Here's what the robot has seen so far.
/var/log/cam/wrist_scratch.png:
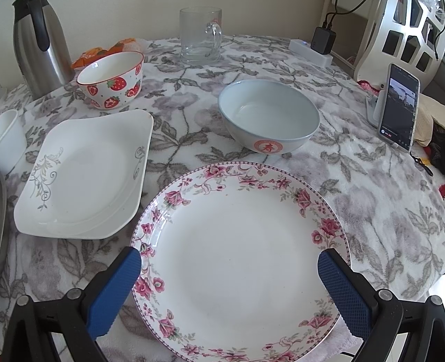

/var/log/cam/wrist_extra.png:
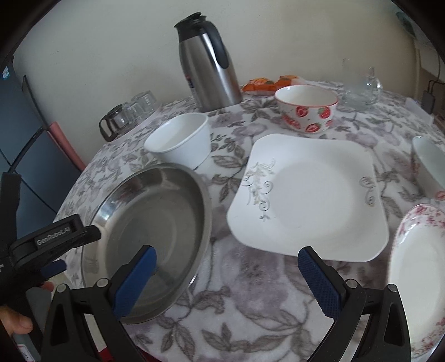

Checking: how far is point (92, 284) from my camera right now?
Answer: 16.3 centimeters.
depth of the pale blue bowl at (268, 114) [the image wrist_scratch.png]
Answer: 25.1 centimeters.
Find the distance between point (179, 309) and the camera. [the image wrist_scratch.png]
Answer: 14.2 centimeters.
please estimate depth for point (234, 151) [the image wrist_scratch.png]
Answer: 24.5 centimeters.
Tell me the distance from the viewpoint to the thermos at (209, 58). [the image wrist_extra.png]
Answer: 29.6 centimeters.
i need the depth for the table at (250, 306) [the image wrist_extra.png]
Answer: 13.4 centimeters.
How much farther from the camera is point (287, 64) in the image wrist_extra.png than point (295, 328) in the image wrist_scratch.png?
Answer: 28.8 centimeters.
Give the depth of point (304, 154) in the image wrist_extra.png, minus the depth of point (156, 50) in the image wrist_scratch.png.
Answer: -21.0 centimeters.
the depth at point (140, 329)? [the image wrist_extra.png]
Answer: 13.6 centimeters.
